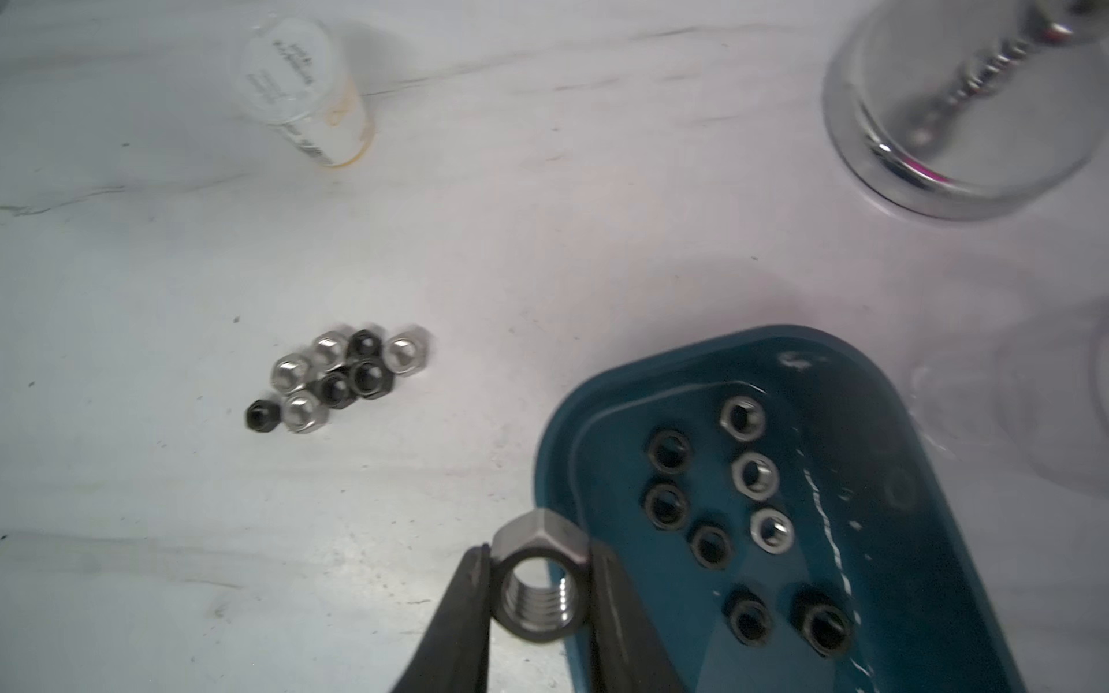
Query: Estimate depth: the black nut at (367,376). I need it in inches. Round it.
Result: 10 inches.
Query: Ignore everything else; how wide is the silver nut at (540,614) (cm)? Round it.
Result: 2 centimetres.
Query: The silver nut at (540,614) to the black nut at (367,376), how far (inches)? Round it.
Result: 8 inches.
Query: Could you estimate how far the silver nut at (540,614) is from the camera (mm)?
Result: 88 millimetres.
